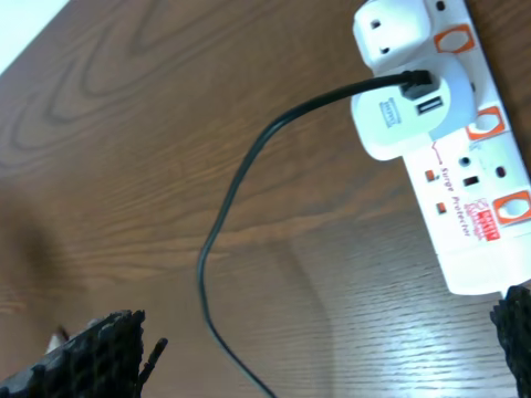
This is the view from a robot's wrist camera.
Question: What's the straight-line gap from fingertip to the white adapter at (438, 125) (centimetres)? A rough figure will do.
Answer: ~15 centimetres.

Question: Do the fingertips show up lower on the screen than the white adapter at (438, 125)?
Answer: Yes.

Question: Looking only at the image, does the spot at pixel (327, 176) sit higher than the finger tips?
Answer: Yes.

